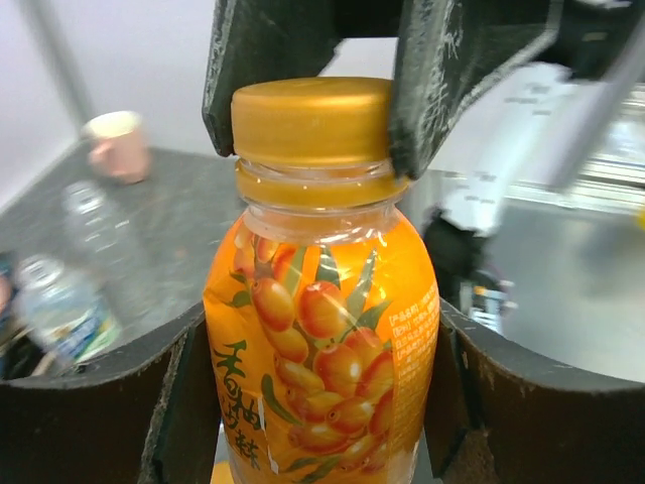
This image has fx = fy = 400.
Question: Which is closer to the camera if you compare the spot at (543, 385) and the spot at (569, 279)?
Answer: The spot at (543, 385).

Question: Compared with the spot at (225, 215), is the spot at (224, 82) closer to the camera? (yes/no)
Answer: Yes.

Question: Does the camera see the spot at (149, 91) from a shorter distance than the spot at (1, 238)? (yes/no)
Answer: No.

